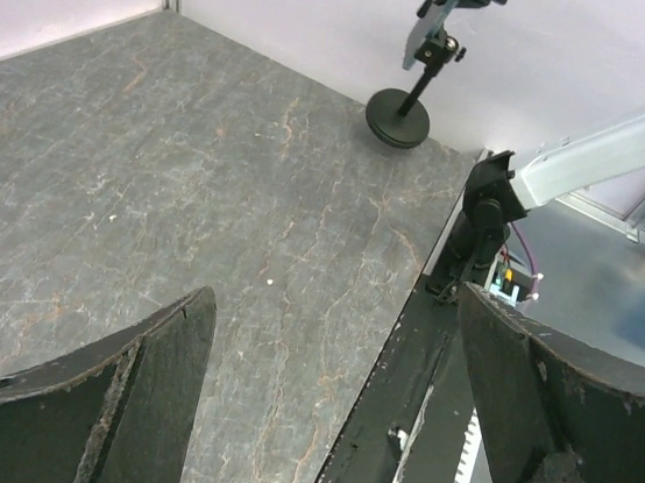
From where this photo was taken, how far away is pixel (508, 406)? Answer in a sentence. In this image, the depth of pixel (508, 406) is roughly 4.0 in.
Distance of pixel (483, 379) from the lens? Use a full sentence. The distance from the camera to pixel (483, 379) comes out to 4.8 in.
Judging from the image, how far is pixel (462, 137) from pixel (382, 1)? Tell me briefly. Pixel (462, 137) and pixel (382, 1) are 11.3 in apart.
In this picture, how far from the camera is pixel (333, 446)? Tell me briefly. Pixel (333, 446) appears at a camera distance of 16.8 in.
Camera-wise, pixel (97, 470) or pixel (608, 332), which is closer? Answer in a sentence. When pixel (97, 470) and pixel (608, 332) are compared by distance to the camera, the closer is pixel (97, 470).
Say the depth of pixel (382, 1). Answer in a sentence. By my estimate, pixel (382, 1) is 30.9 in from the camera.
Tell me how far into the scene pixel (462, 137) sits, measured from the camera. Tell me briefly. The distance between the lens and pixel (462, 137) is 34.0 in.
